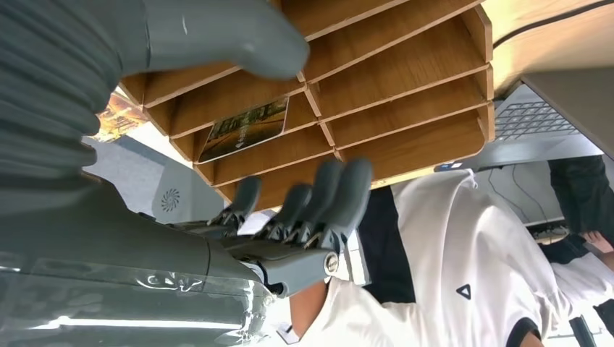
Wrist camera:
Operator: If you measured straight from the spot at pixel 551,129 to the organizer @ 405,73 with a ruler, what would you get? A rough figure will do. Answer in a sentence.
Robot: Measured in 3D, the distance from the spot at pixel 551,129 to the organizer @ 405,73 is 17 in.
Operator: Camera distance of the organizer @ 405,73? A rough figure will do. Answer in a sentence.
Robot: Relative to the camera, the organizer @ 405,73 sits at a depth of 7 in.
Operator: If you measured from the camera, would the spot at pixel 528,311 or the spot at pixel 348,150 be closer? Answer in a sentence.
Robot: Comparing the spot at pixel 528,311 and the spot at pixel 348,150, the smaller distance from the camera belongs to the spot at pixel 348,150.
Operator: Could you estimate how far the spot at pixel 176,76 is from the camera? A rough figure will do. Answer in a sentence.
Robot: The spot at pixel 176,76 has a depth from the camera of 7 in.
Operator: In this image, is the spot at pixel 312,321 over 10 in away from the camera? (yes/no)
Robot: yes
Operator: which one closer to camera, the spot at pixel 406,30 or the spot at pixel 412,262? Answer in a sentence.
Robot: Depth-wise, of the spot at pixel 406,30 and the spot at pixel 412,262, the nearer is the spot at pixel 406,30.
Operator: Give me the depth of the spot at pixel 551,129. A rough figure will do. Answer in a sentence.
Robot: From the lens, the spot at pixel 551,129 is about 19 in away.
